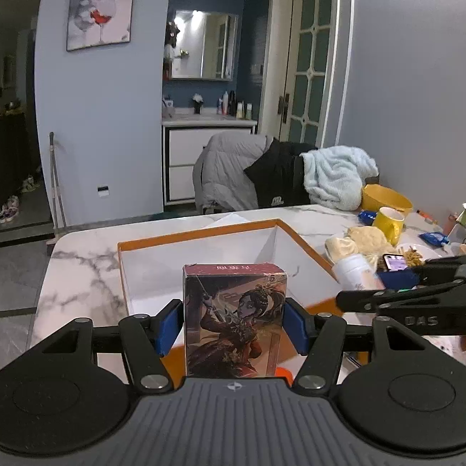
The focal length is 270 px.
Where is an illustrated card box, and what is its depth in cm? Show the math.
Location: (233, 304)
Opposite edges: (184, 321), (281, 320)
Size in the image = sqrt((281 - 184)^2 + (321 - 320)^2) = 97 px
True size: about 4.9 cm
Depth = focal length * true size / size in the image = 270 * 4.9 / 97 = 13.6 cm
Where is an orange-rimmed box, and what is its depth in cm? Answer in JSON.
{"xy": [151, 262], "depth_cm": 43.1}
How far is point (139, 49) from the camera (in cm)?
136.7
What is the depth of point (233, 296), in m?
0.13
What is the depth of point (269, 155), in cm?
103.0
